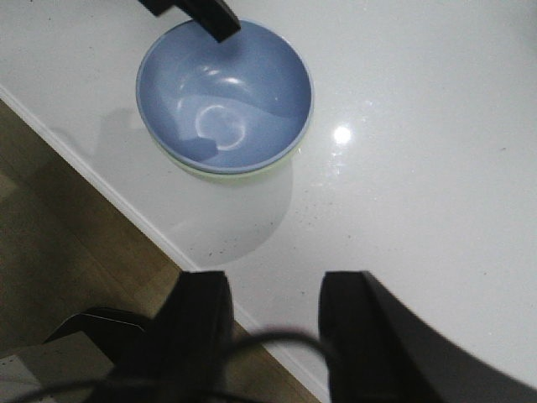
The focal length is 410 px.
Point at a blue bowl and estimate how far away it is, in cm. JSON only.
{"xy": [226, 105], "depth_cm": 38.1}
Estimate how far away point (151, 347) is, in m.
0.08
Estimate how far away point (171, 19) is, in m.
0.44
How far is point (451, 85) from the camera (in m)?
0.41
